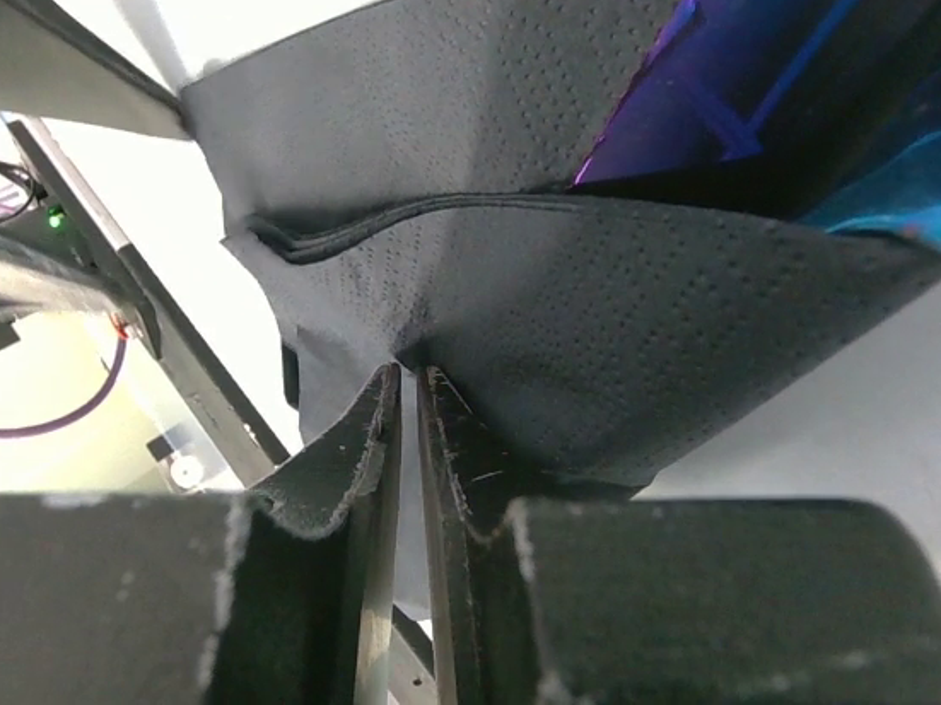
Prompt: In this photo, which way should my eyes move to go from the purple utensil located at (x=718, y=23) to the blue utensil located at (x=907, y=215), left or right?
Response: right

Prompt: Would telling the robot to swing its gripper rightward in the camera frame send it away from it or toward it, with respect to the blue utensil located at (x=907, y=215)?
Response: toward it

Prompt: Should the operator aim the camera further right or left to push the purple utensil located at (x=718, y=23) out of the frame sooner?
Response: left

